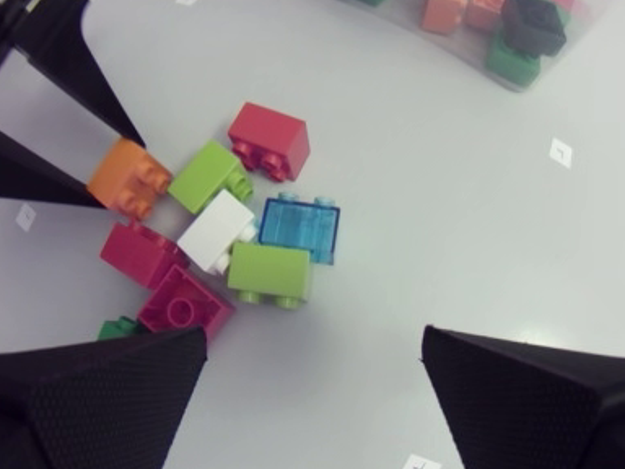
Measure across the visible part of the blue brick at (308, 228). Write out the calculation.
Actual size ~ 3.0 cm
Edges: (263, 222), (335, 233)
Size in the image = sqrt((335 - 263)**2 + (233 - 222)**2) = 73 px
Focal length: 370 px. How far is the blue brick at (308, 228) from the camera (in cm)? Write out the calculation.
Distance from the camera = focal length * actual size / size in the image = 370 * 3.0 / 73 = 15.2 cm
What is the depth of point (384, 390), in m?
0.163
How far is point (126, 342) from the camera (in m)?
0.070
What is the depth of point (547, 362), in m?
0.055
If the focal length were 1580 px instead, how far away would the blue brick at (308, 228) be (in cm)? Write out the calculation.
Distance from the camera = focal length * actual size / size in the image = 1580 * 3.0 / 73 = 64.9 cm
